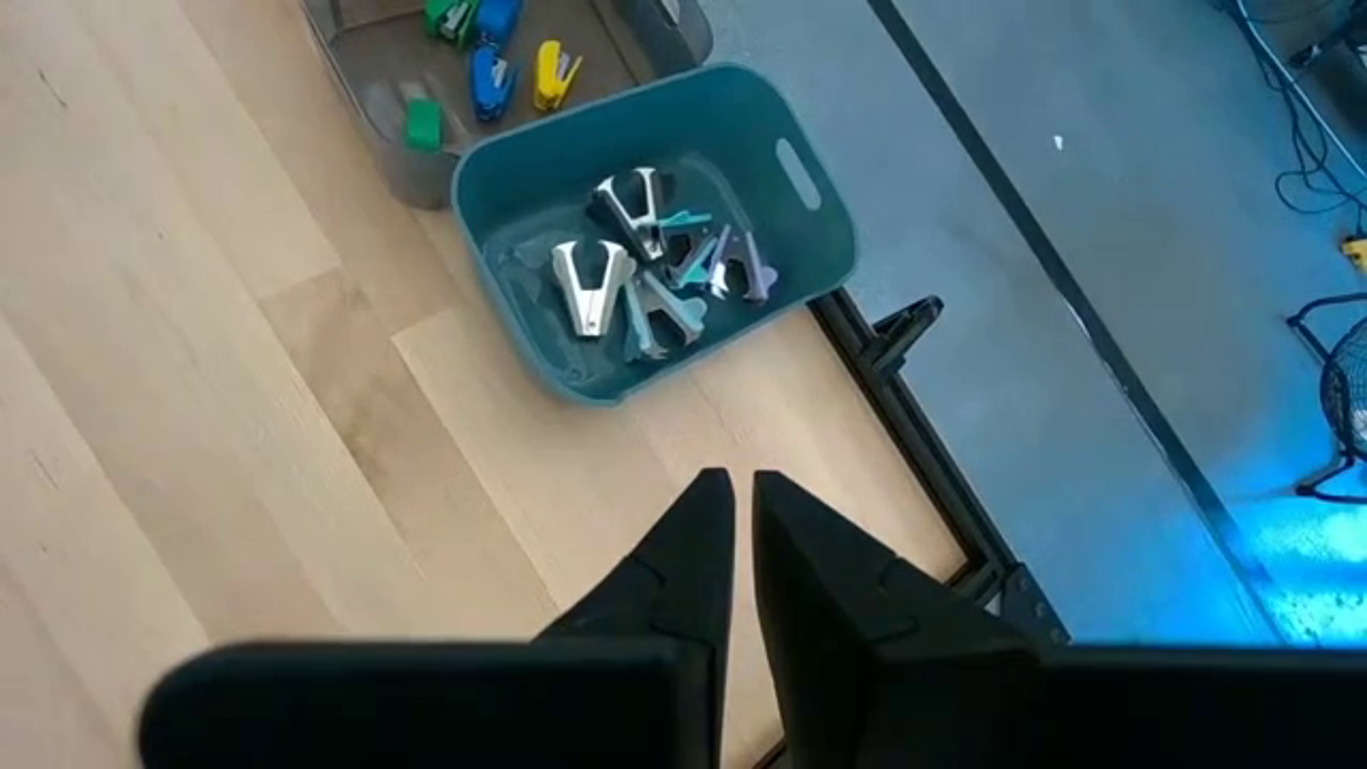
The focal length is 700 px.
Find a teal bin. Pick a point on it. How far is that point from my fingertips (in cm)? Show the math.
Where the fingertips would meet: at (746, 500), depth ≈ 10.9 cm
Teal bin: at (705, 124), depth ≈ 43.0 cm
Ahead = object depth - fingertip depth = 43.0 - 10.9 = 32.1 cm
Right of the fingertips ≈ 0.6 cm
Down from the fingertips ≈ -17.8 cm
Distance = √(ahead² + right² + down²) = √(32.1² + 0.6² + (-17.8)²) = 36.7 cm
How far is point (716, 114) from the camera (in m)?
0.42
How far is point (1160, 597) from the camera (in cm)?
165.0
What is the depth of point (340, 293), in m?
0.38
